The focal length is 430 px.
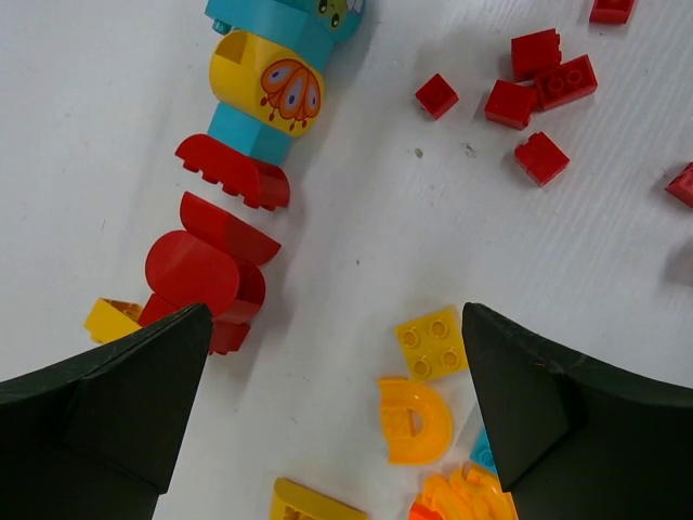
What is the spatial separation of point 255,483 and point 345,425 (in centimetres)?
8.4

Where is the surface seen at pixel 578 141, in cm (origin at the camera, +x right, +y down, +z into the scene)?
(11.1, -6.0, 20.3)

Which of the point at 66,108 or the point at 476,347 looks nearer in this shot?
the point at 476,347

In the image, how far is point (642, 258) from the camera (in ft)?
0.64

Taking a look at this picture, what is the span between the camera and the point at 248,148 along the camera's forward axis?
0.721ft

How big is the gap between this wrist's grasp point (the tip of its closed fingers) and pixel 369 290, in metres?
0.10

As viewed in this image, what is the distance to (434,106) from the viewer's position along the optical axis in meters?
0.22

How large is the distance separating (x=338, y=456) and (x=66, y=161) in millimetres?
314

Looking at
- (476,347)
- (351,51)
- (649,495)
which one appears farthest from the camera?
(351,51)

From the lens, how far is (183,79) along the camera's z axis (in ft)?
0.97

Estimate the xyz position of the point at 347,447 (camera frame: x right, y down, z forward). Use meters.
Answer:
(-0.002, 0.110, 0.256)

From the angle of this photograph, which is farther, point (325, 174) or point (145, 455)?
point (325, 174)

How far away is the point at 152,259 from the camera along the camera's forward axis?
0.772ft

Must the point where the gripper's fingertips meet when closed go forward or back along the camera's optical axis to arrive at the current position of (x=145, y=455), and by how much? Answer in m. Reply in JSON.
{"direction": "back", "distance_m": 0.044}

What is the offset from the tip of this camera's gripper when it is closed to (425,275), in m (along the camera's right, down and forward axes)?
(0.048, -0.011, 0.085)

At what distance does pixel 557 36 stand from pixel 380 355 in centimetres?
18.4

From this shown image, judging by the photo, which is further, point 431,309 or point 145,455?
point 431,309

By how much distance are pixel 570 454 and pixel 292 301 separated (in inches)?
8.06

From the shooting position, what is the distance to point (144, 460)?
0.10 meters

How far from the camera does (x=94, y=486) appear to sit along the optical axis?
8.5 cm

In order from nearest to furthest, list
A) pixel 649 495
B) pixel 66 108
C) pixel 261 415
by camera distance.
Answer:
pixel 649 495 < pixel 261 415 < pixel 66 108

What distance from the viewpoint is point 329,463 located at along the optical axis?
26.1 cm

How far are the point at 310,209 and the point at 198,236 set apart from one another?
0.07 meters

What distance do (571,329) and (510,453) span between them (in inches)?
4.84

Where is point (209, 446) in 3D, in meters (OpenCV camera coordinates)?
(-0.099, 0.127, 0.297)

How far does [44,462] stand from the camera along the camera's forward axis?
0.07m

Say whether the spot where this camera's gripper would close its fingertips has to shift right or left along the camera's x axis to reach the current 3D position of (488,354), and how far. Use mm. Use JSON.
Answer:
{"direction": "right", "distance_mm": 46}
